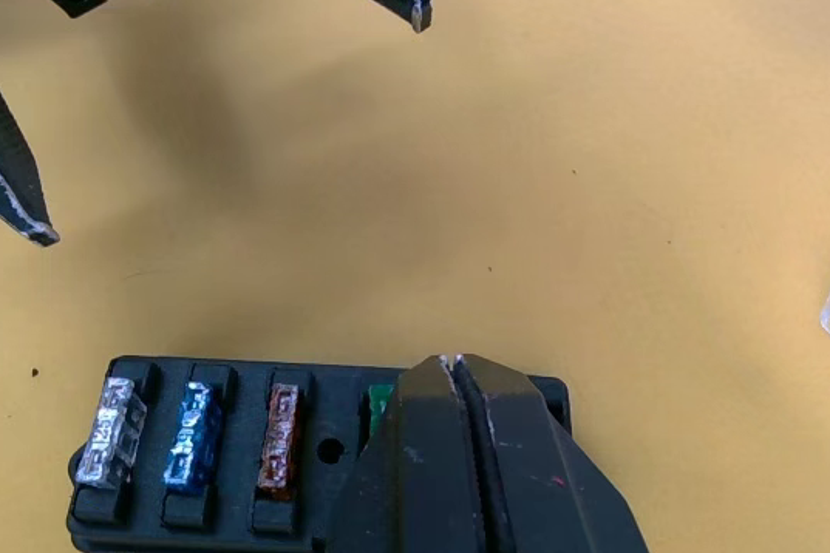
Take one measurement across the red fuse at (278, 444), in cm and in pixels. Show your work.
Actual size ≈ 2.1 cm
Endpoints: (274, 498), (284, 385)
Size in pixels = √((284 - 274)² + (498 - 385)²) = 113 px
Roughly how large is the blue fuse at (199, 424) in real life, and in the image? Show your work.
Actual size ≈ 2.0 cm
Endpoints: (184, 493), (208, 386)
Size in pixels = √((208 - 184)² + (493 - 386)²) = 110 px
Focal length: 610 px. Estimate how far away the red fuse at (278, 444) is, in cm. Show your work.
Distance = focal length × actual size / size in pixels = 610 × 2.1 / 113 = 11.3 cm
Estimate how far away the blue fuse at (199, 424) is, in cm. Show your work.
Distance = focal length × actual size / size in pixels = 610 × 2.0 / 110 = 11.1 cm
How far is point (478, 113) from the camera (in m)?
0.170
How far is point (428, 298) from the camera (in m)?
0.149
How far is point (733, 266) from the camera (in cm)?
14.8
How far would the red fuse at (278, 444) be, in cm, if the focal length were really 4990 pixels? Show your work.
Distance = focal length × actual size / size in pixels = 4990 × 2.1 / 113 = 92.7 cm
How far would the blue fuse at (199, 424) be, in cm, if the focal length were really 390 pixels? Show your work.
Distance = focal length × actual size / size in pixels = 390 × 2.0 / 110 = 7.1 cm
